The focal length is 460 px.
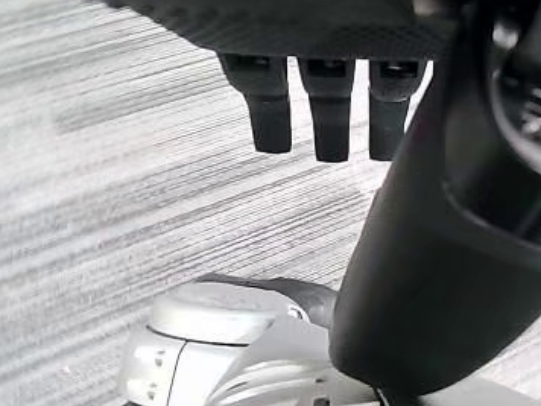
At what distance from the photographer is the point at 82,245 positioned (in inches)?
23.24

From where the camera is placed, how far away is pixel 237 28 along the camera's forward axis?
0.069m

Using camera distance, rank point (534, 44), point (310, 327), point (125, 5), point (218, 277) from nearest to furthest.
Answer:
point (534, 44) < point (125, 5) < point (310, 327) < point (218, 277)

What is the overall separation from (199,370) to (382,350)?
0.256m

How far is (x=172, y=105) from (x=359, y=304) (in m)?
0.545

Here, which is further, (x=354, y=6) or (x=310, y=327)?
(x=310, y=327)

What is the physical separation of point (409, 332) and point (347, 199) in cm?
51.6

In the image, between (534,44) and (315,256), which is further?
(315,256)

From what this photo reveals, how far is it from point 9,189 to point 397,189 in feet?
1.996

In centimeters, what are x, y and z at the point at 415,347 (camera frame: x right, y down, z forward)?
(2.7, 2.7, 8.1)

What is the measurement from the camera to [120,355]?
1.906 ft

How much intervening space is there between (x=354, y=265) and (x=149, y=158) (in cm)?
53.4

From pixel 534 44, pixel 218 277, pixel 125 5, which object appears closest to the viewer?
pixel 534 44

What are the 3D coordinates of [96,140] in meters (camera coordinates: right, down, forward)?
(-0.196, -0.072, 0.597)

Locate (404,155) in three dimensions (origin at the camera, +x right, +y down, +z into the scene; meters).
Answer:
(0.020, -0.007, 0.066)

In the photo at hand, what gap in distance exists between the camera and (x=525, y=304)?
0.064 meters

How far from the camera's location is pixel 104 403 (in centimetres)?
58.0

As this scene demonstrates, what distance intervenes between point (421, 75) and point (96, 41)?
22.84 inches

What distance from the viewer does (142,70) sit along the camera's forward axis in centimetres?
60.0

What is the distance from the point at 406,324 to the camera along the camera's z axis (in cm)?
7.8

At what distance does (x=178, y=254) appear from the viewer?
588 mm

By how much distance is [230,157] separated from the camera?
1.952ft

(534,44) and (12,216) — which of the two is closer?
(534,44)
